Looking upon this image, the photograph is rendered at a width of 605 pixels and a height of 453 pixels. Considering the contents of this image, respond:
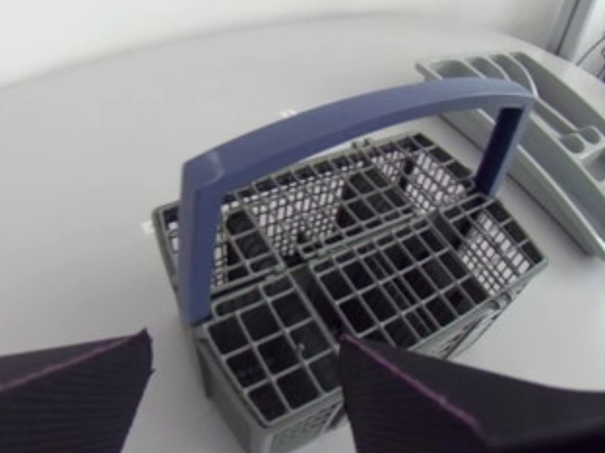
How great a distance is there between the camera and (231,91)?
0.560m

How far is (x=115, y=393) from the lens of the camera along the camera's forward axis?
0.285 ft

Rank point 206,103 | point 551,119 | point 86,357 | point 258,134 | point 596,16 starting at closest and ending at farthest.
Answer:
point 86,357
point 258,134
point 206,103
point 551,119
point 596,16

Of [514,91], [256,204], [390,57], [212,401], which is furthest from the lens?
[390,57]

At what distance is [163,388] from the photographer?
0.975 feet

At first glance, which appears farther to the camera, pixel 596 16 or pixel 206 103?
pixel 596 16

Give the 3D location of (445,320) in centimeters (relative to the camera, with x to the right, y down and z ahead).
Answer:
(8.4, 5.5, 24.5)

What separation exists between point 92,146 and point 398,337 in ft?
1.327

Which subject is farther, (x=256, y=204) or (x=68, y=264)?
(x=68, y=264)

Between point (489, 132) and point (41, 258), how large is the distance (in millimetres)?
519

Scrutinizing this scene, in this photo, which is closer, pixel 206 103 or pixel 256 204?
pixel 256 204

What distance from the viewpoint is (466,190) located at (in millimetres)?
292

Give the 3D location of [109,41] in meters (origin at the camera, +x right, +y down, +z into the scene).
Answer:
(-0.301, -0.296, 0.605)

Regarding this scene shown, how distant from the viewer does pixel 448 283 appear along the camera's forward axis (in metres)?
0.252

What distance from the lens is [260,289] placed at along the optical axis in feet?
0.735

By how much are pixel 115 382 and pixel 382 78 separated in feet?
2.049

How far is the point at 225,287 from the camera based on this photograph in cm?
22.2

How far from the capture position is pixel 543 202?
47.3 centimetres

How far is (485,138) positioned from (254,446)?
0.454m

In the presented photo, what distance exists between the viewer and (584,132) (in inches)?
22.23

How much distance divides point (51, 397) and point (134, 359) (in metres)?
0.037

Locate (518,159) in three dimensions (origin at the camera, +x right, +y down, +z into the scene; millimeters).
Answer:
(258, -79, 475)

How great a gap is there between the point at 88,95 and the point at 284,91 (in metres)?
0.270
